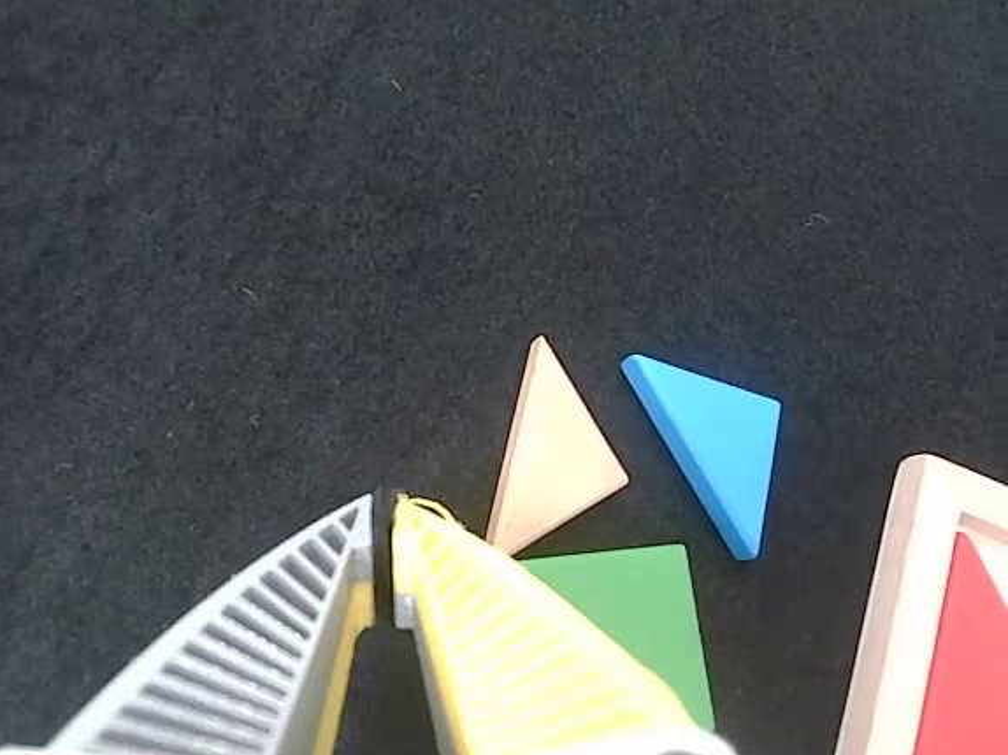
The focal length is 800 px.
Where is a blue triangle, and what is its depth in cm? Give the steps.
Location: (717, 427)
Opposite edges: (679, 464), (779, 404)
Span in the image = √((779 - 679)² + (464 - 404)²) = 117 px
True span ≈ 2.4 cm
Depth = focal length × true span / span in the image = 800 × 2.4 / 117 = 16.4 cm
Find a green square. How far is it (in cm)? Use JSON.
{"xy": [631, 590], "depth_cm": 15.3}
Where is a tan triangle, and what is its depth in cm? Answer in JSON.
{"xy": [561, 467], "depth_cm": 15.7}
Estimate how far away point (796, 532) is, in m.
0.17
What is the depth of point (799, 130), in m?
0.19
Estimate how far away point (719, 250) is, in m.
0.18
